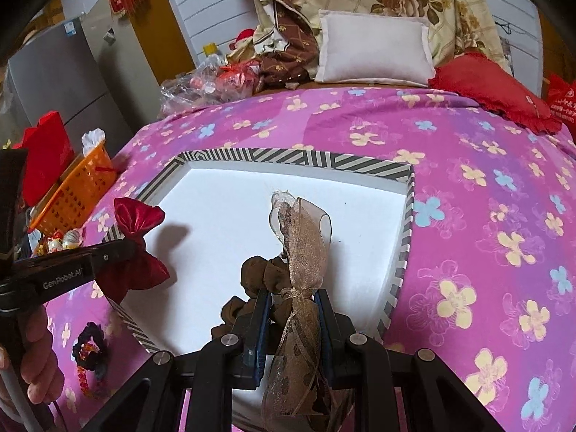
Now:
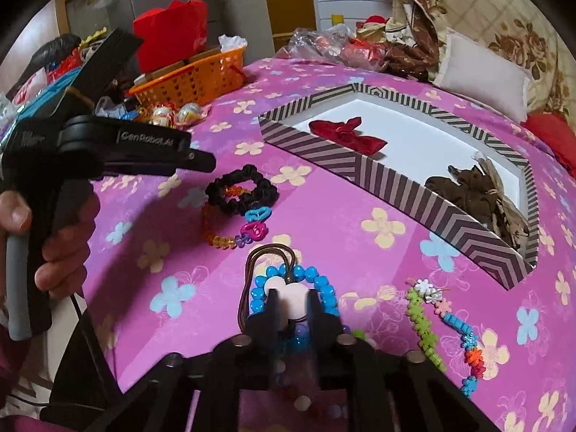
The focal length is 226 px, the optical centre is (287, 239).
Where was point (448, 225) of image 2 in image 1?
hidden
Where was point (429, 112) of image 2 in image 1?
[252, 158]
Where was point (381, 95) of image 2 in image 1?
[205, 158]
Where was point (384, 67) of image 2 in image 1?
[261, 85]
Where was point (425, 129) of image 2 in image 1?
[251, 185]
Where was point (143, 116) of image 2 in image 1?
[43, 255]
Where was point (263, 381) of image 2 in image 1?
on the gripper
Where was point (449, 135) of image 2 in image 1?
[285, 177]
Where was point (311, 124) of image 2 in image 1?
hidden
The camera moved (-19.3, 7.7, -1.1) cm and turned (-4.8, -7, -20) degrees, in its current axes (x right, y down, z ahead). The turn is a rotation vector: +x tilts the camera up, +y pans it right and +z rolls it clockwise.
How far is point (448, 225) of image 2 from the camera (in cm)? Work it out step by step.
In image 1: hidden, so can't triangulate
Depth by eye ≈ 14.2 cm
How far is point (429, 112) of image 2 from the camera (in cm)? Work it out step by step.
In image 1: (252, 158)
Lens distortion: too large to triangulate
Depth by eye ≈ 26.0 cm
